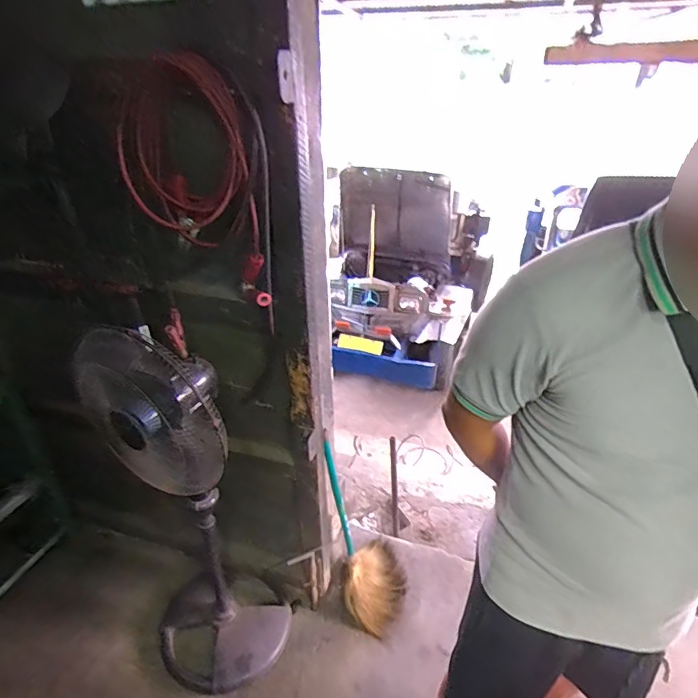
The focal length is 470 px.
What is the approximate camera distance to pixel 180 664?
1403mm

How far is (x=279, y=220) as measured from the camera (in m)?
1.01

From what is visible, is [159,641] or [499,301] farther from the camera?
[159,641]

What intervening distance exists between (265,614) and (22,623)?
2.430ft

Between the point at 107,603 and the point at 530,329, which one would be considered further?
the point at 107,603

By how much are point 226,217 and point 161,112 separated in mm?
300

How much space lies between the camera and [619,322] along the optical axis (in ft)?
1.70

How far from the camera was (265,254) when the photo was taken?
104.3cm

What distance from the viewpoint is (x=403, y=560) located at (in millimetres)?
1784

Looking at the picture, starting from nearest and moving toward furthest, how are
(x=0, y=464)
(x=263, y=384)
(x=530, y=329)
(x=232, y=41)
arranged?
(x=530, y=329) < (x=232, y=41) < (x=263, y=384) < (x=0, y=464)

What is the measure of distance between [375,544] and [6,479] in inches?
50.26

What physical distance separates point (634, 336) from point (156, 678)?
158.4 cm

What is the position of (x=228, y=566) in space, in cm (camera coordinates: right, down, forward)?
(-40.4, 72.8, 157.7)

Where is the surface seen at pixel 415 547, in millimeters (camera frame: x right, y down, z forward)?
(259, 777, 1841)

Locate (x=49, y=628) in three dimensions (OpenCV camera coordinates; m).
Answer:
(-0.933, 0.869, 1.467)

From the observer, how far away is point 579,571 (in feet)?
2.26

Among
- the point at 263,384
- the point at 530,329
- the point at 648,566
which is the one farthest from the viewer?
the point at 263,384

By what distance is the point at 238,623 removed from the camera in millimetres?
1499

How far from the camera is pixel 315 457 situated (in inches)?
51.02

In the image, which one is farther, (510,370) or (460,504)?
(460,504)

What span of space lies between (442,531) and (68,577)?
1.54 m

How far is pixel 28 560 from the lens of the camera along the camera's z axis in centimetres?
151.2

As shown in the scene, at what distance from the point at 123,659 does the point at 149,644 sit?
0.08 m
